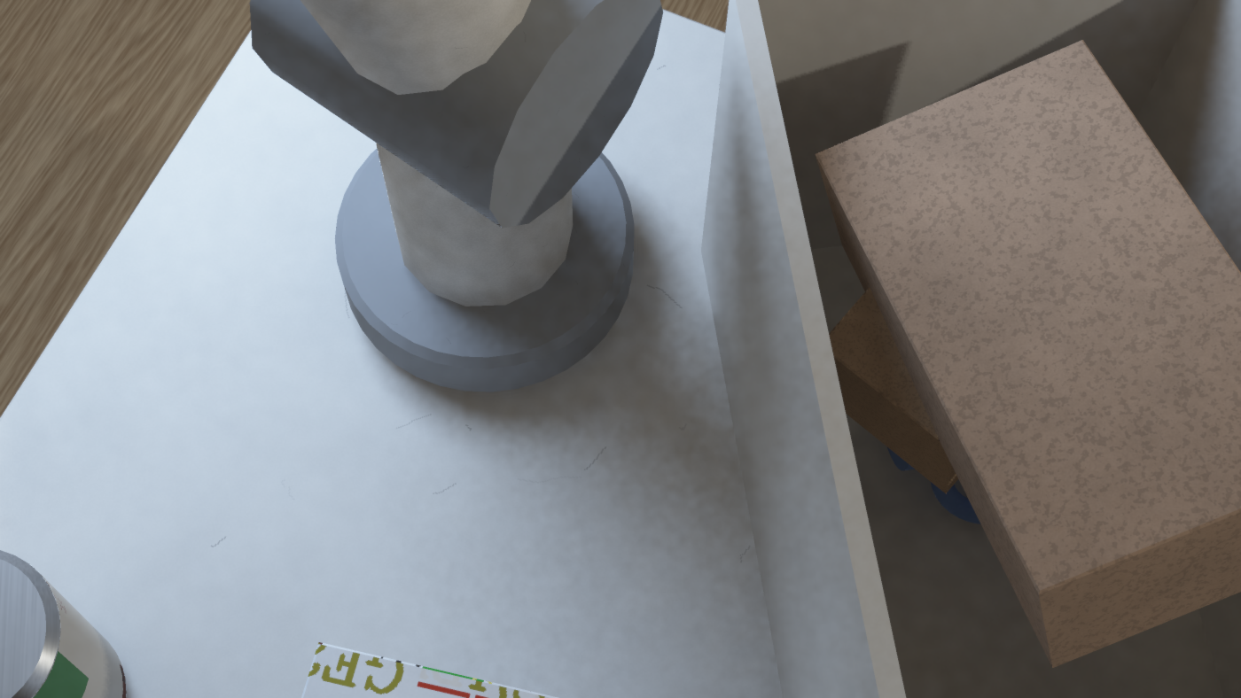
Ranking the box located at column 1061, row 340 and the spot at column 483, row 374 by depth, the farther comes out as the spot at column 483, row 374.
Ranking the spot at column 389, row 135 and the spot at column 261, row 89 by depth, the farther comes out as the spot at column 261, row 89.
Ranking the spot at column 1162, row 407 and the spot at column 1132, row 25 by depth, the farther comes out as the spot at column 1132, row 25.
Ranking the spot at column 425, row 365 and the spot at column 754, row 206 by depth, the farther comes out as the spot at column 425, row 365.
Straight-line distance, the spot at column 261, row 89 to the spot at column 425, row 365: 19 cm.
